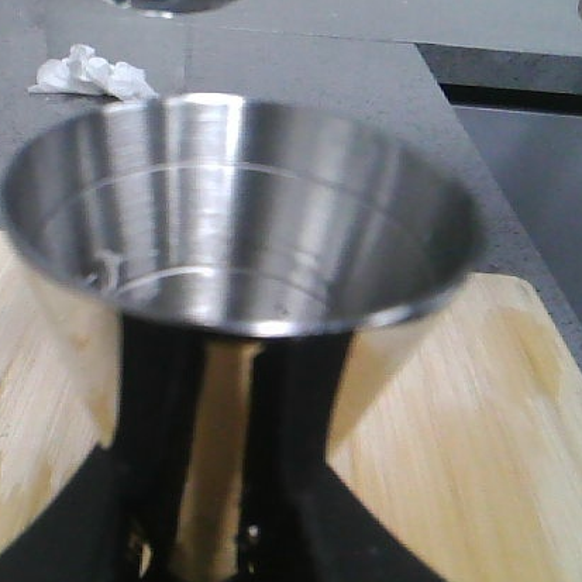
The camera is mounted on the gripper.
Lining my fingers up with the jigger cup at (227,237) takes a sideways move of 3 millimetres right.
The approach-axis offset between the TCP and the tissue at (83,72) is 420 millimetres.
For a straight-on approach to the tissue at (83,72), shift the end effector 81 millimetres left and 24 millimetres up.
